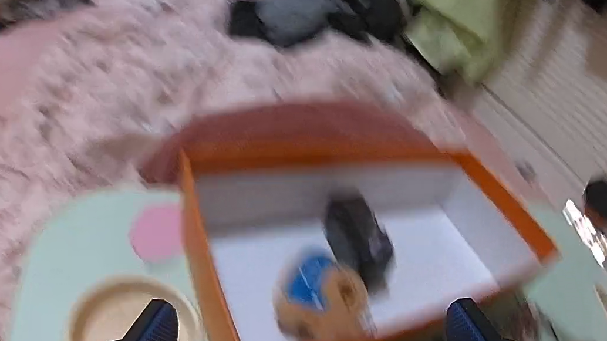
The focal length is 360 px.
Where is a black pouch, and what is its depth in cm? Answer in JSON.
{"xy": [359, 242], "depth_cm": 22.8}
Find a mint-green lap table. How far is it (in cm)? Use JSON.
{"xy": [76, 227], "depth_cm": 21.1}
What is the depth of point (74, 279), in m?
0.184
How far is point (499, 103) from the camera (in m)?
1.037
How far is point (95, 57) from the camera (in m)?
0.653
